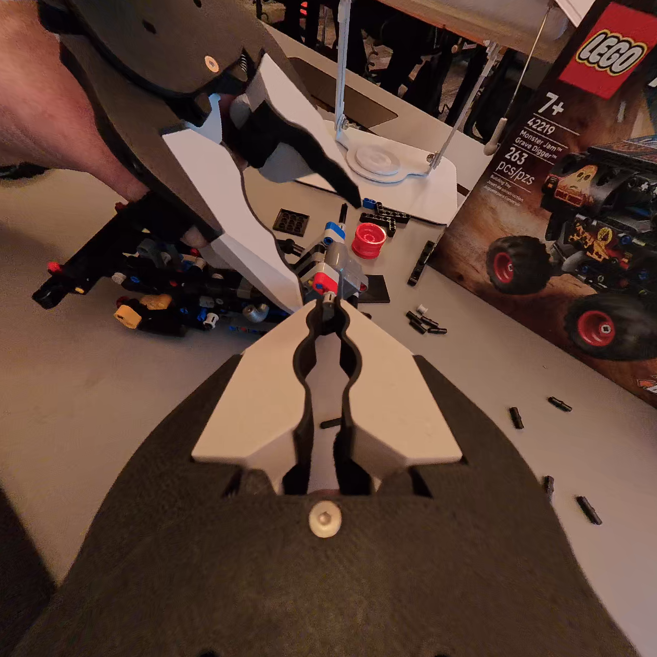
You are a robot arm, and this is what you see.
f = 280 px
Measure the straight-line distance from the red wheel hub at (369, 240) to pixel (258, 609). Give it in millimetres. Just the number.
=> 274
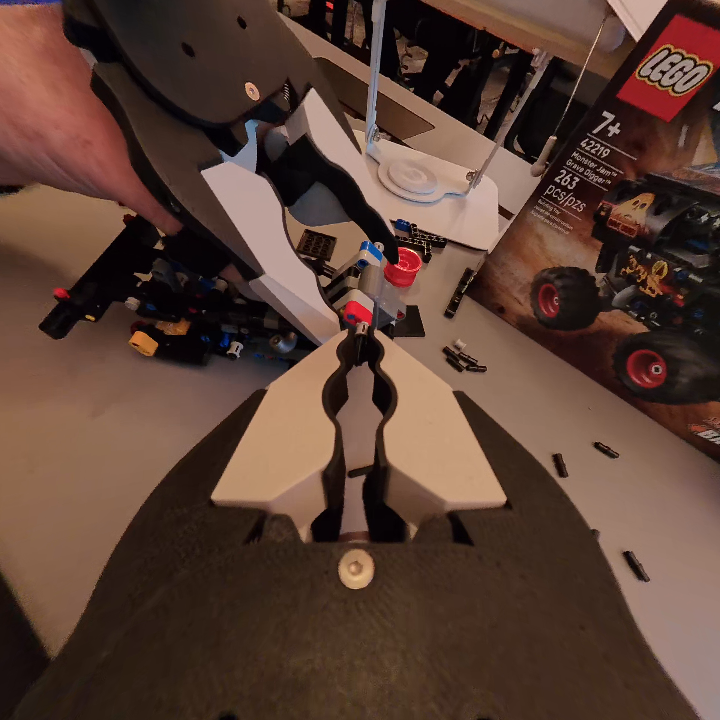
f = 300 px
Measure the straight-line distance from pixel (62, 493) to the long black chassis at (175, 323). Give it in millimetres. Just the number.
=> 102
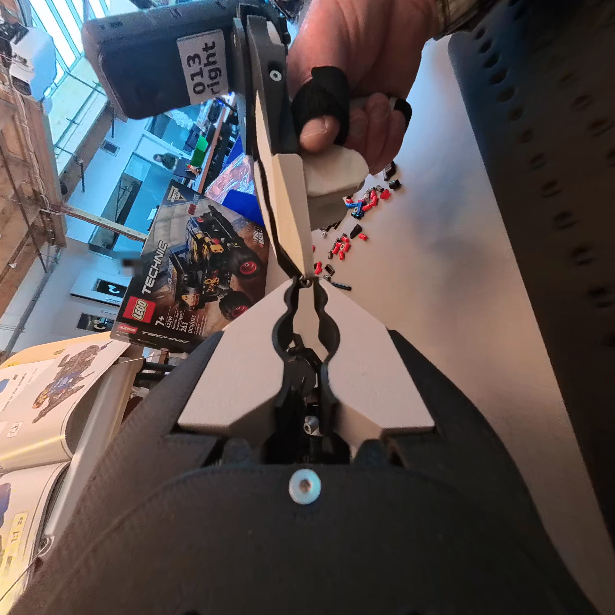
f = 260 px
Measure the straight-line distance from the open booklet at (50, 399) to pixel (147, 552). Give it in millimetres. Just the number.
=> 404
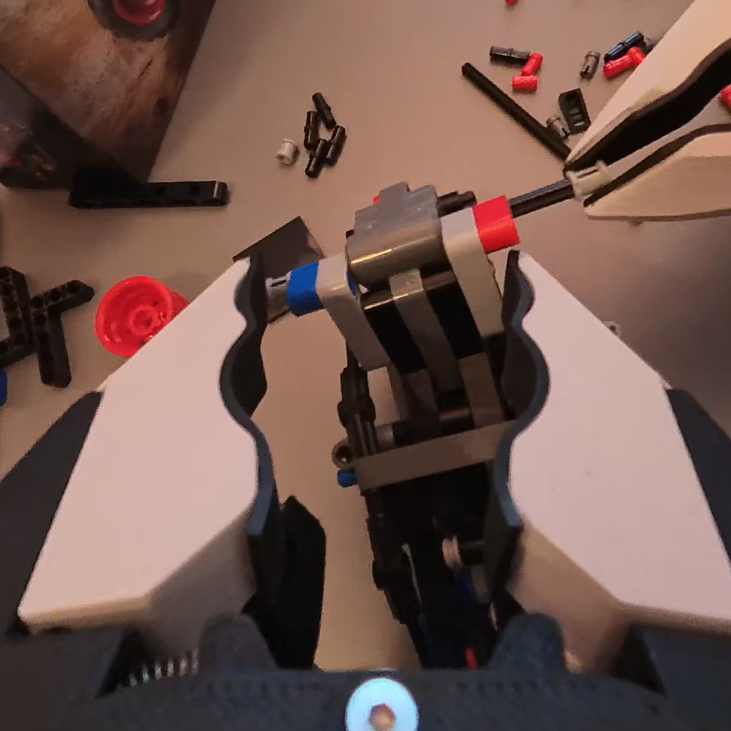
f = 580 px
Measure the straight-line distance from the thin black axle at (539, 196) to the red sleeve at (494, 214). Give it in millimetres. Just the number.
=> 15
